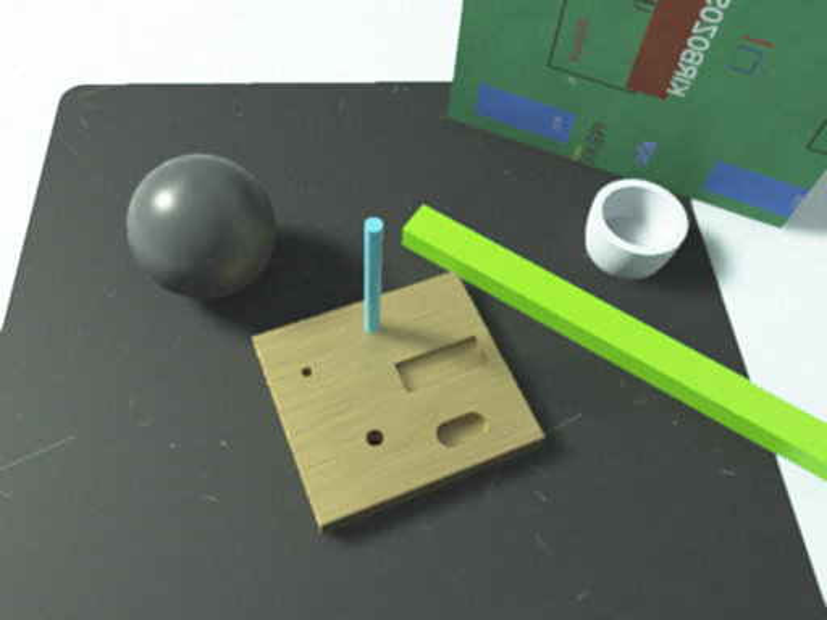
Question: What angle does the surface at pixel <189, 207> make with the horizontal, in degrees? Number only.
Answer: 23

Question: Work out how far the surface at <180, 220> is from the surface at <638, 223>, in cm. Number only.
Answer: 20.1

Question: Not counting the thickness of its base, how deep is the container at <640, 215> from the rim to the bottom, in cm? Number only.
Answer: 1.9

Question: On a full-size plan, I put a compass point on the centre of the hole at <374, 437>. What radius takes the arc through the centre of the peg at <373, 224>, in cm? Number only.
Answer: 4.7

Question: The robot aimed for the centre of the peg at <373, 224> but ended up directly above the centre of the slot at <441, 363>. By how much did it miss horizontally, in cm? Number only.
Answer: 3.1

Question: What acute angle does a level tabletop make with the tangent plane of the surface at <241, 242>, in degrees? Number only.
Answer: 63

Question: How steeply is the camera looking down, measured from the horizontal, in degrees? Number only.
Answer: 58

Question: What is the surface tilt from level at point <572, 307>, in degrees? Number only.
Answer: 0

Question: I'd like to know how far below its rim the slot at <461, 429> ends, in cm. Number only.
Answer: 0.7

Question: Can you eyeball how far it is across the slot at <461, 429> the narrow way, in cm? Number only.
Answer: 1.0

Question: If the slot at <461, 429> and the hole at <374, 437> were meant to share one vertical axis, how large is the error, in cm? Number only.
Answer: 3.2

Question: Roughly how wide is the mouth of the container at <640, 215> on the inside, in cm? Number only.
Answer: 3.3

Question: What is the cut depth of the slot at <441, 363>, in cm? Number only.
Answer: 0.4

